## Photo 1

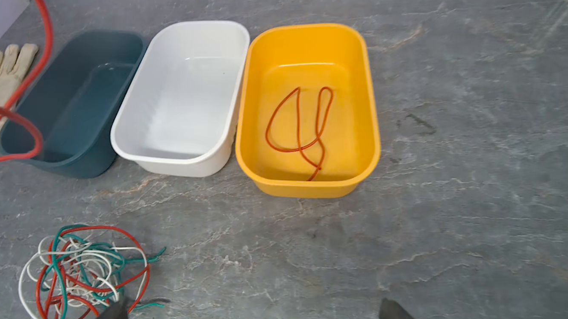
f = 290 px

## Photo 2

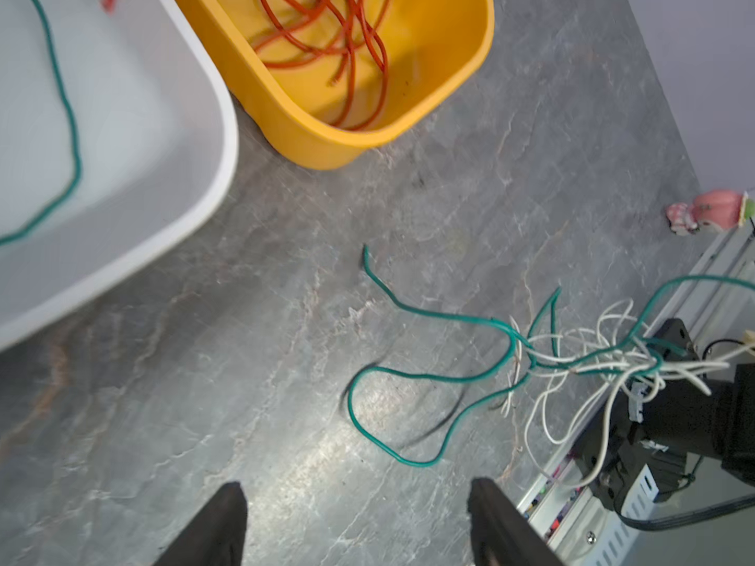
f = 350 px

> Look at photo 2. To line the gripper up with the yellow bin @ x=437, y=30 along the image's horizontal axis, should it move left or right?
Right
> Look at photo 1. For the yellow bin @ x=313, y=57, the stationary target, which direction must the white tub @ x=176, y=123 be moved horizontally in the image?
Right
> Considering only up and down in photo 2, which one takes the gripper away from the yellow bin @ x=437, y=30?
Down
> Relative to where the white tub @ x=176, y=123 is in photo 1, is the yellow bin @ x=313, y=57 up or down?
Up
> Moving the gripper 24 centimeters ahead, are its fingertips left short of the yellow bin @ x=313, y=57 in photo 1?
Yes
